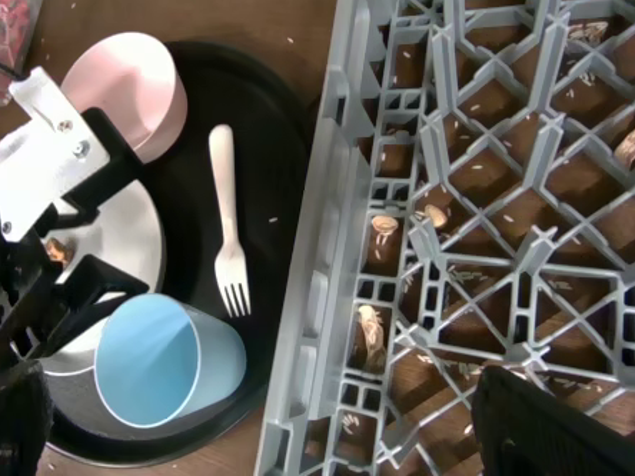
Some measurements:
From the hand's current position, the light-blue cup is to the left.
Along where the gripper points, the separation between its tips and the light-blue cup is 8 in.
